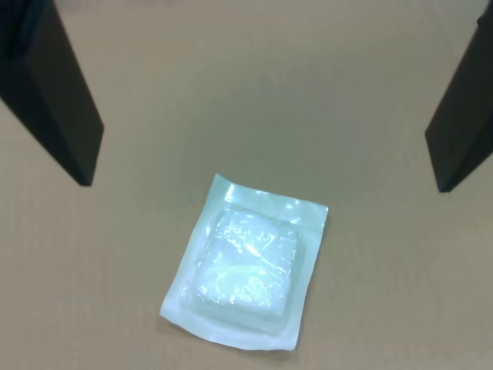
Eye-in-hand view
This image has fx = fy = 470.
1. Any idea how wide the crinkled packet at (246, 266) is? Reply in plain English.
I'd estimate 6.9cm.
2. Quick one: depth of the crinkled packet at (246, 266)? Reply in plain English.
Somewhere near 23.4cm.
